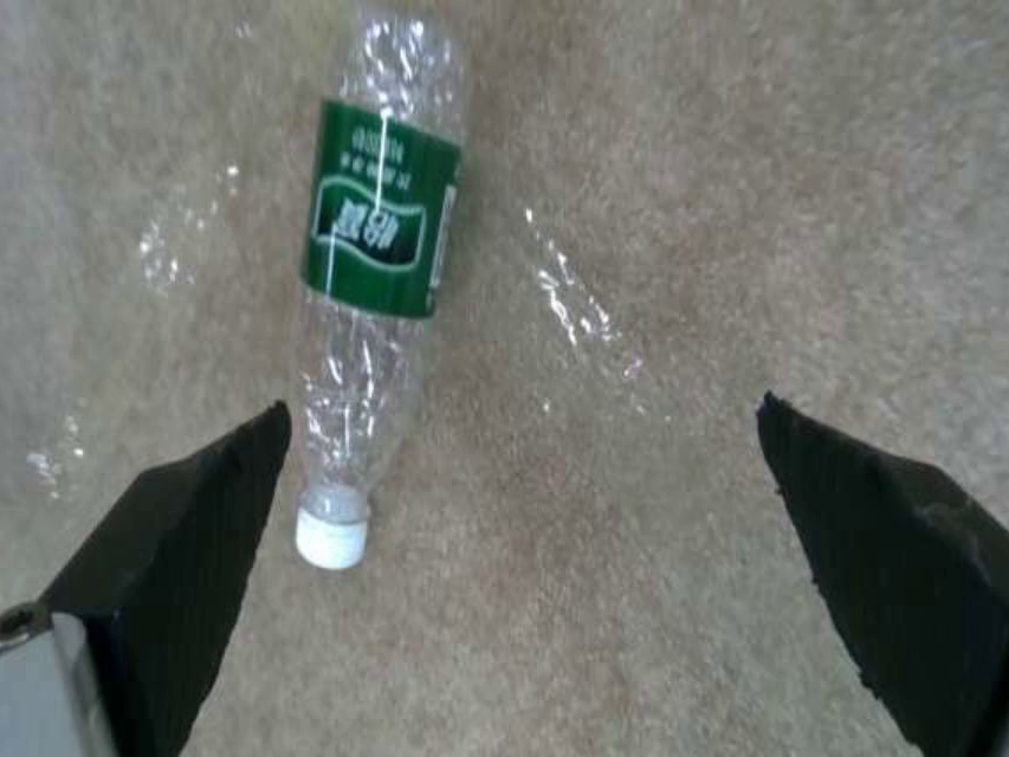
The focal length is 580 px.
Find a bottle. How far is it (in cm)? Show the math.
Position in the image: (392, 131)
Edges: (301, 282), (434, 301)
Size in the image = √((434 − 301)² + (301 − 282)²) = 134 px
Real size ≈ 5.5 cm
Depth = focal length × real size ÷ size in the image = 580 × 5.5 ÷ 134 = 23.8 cm
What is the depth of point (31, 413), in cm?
37.8
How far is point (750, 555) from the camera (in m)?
0.234
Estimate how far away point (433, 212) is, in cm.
23.4
